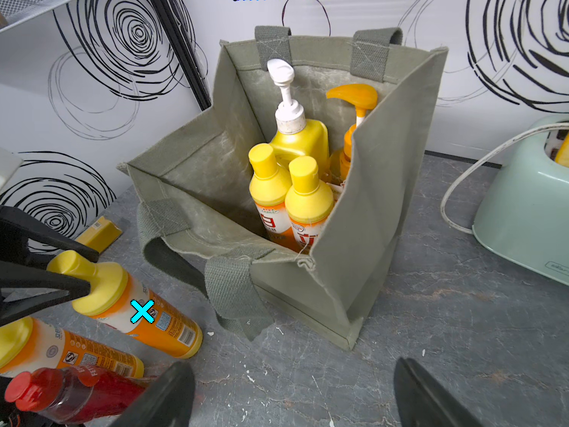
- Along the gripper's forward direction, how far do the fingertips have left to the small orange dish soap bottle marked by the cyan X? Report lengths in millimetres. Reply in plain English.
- Approximately 157 mm.
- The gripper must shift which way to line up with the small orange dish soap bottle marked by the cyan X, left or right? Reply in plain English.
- The small orange dish soap bottle marked by the cyan X? left.
